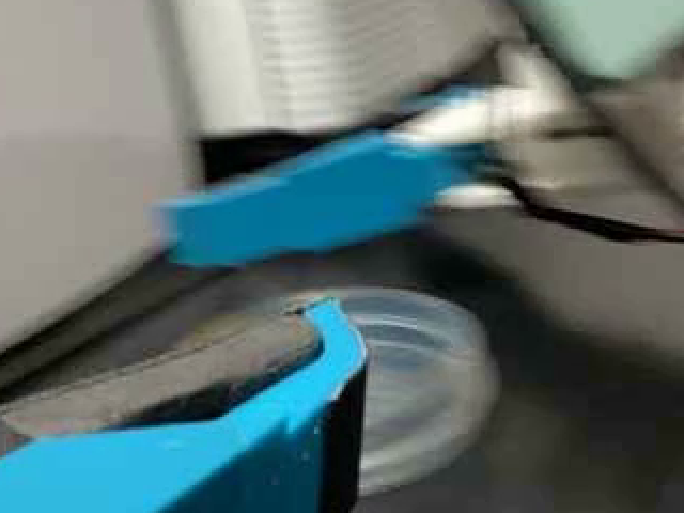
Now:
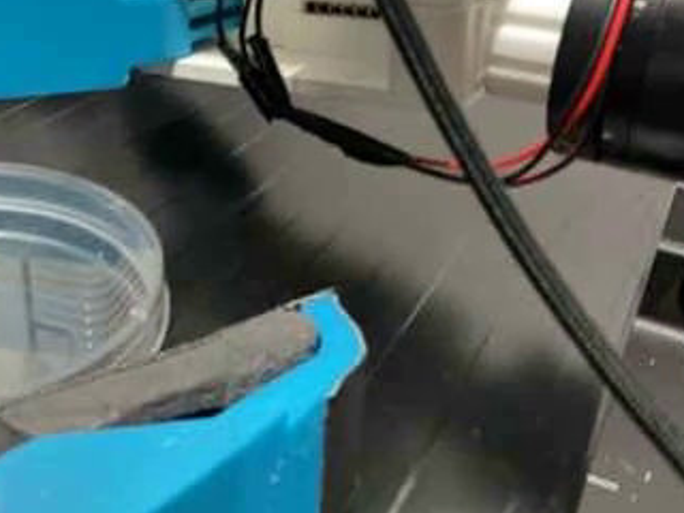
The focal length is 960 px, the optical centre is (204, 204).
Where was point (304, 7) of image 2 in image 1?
[547, 137]
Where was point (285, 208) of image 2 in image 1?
[571, 309]
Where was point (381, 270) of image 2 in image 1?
[665, 342]
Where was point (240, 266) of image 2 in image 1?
[542, 353]
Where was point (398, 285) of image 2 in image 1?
[683, 351]
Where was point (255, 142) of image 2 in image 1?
[533, 264]
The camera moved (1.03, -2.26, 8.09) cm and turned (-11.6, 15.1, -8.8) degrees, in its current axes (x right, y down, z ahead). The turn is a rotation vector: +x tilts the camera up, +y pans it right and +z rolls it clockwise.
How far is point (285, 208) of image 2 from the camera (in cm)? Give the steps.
In image 1: (571, 309)
Lens distortion: small
Corrected for the turn = (571, 309) rotated by (11.6, -15.1, 8.8) degrees = (297, 146)
Parallax in y = 146 − 208 = -62 px
Pixels from centre = 146 − 204 = -58 px
Depth = (focal length × move down − pixels from centre × move ahead) ÷ parallax = (960 × (-2.26) − (-58) × 8.09) ÷ (-62) = (-2169.6 − (-469.22)) ÷ (-62) = -1700.38 ÷ (-62) = 27.4 cm
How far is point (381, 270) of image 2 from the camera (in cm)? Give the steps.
In image 1: (665, 342)
Lens distortion: small
Corrected for the turn = (665, 342) rotated by (11.6, -15.1, 8.8) degrees = (370, 187)
Parallax in y = 187 − 270 = -83 px
Pixels from centre = 187 − 204 = -17 px
Depth = (focal length × move down − pixels from centre × move ahead) ÷ parallax = (960 × (-2.26) − (-17) × 8.09) ÷ (-83) = (-2169.6 − (-137.53)) ÷ (-83) = -2032.07 ÷ (-83) = 24.5 cm
